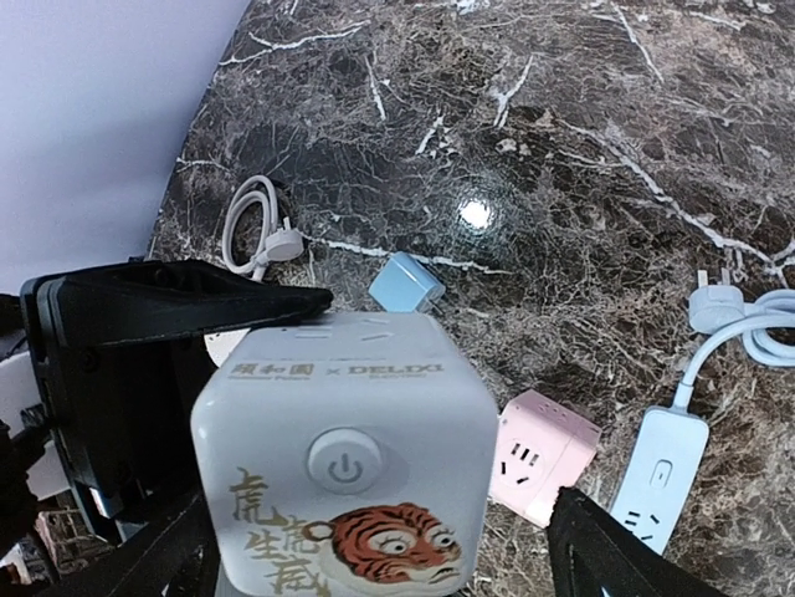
Suppose someone stood far beyond both objects, looking straight back toward the camera. Which would be nearer to them, the cube seen at (342, 460) or the white plug seen at (283, 245)? The white plug
With image rows numbered from the top starting at zero, is the row number of the cube seen at (342, 460) larger than that of the white plug seen at (283, 245)? Yes
